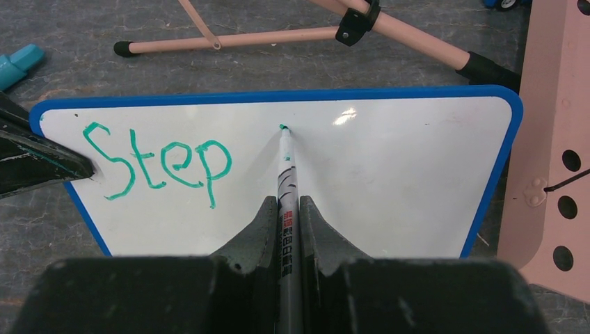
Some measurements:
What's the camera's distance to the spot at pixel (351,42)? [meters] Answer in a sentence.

Measured from the camera, the spot at pixel (351,42) is 0.321 m away.

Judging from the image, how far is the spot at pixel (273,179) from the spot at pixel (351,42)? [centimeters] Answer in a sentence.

The segment joining the spot at pixel (273,179) and the spot at pixel (351,42) has a length of 19.7 cm.

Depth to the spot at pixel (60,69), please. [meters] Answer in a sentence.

From where the picture was taken, the spot at pixel (60,69) is about 0.417 m away.

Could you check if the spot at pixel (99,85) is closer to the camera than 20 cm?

no

